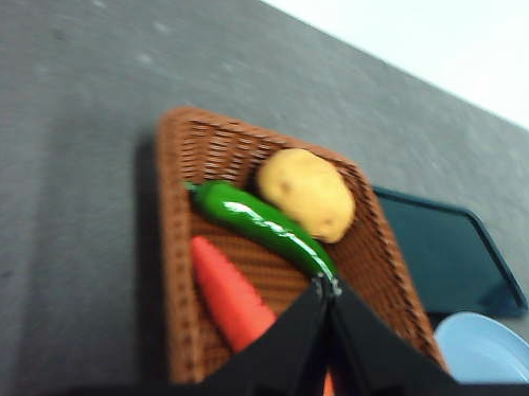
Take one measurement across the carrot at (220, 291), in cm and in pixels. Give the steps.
True size ≈ 2.8 cm
Edges: (206, 302), (243, 275)
Size in pixels = √((243 − 206)² + (302 − 275)²) = 46 px
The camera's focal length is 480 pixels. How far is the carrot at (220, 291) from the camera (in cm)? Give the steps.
Depth = focal length × true size / size in pixels = 480 × 2.8 / 46 = 29.2 cm
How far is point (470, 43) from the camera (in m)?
0.892
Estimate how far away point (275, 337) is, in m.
0.095
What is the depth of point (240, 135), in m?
0.379
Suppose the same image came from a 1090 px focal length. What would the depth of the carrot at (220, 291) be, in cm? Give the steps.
Depth = focal length × true size / size in pixels = 1090 × 2.8 / 46 = 66.3 cm
